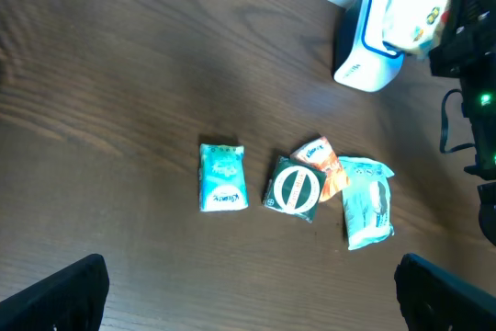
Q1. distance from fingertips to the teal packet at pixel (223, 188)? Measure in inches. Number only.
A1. 9.3

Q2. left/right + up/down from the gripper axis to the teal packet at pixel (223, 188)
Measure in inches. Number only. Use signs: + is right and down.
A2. -1.1, +3.8

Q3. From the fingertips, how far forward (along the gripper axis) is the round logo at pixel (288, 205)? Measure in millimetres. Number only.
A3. 229

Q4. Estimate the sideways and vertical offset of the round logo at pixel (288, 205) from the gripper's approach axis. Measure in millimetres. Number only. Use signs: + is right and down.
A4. +47, +127

